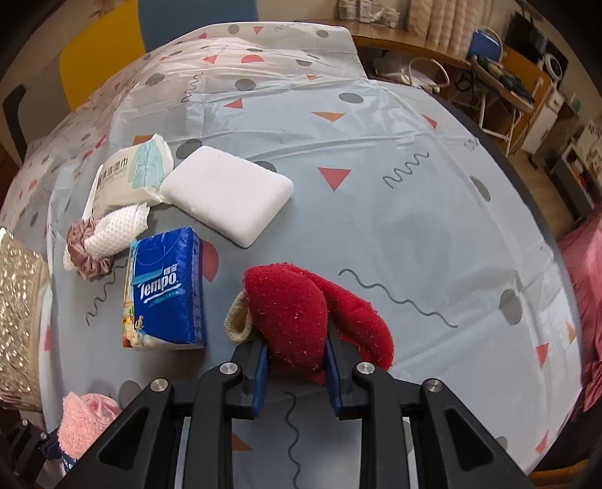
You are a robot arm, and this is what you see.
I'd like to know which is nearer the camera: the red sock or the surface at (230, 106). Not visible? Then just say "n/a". the red sock
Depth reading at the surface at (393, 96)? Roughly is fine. approximately 23 centimeters
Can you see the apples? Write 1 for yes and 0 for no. 0
